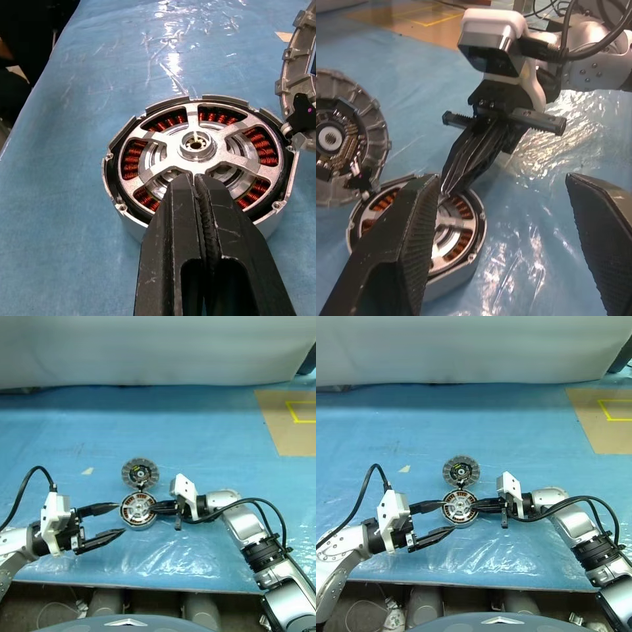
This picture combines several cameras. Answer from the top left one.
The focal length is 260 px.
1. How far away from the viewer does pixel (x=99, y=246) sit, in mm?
Depth: 138 mm.
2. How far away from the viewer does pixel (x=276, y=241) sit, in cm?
I'd estimate 12.4 cm.
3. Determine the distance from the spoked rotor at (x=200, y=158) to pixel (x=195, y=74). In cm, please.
Close to 15.0 cm.
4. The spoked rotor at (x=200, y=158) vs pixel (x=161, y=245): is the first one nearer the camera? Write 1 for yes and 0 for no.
0
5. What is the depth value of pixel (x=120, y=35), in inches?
Pixel (x=120, y=35) sits about 14.0 in away.
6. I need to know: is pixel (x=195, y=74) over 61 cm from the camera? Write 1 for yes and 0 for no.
0
